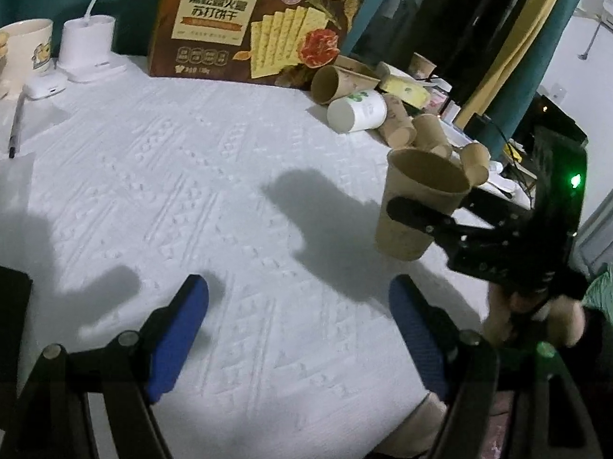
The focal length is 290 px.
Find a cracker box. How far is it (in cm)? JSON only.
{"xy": [253, 12], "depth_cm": 36.9}
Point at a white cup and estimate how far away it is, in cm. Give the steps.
Location: (357, 111)
Opposite edges: (352, 93), (360, 131)
Size in the image = sqrt((360 - 352)**2 + (131 - 93)**2) = 39 px
True size ~ 6.0 cm
Depth = focal length * true size / size in the image = 290 * 6.0 / 39 = 44.6 cm
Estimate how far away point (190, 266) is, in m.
0.196
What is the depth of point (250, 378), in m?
0.155
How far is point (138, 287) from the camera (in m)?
0.167
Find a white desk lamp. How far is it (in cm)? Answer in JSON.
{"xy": [88, 45], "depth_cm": 28.9}
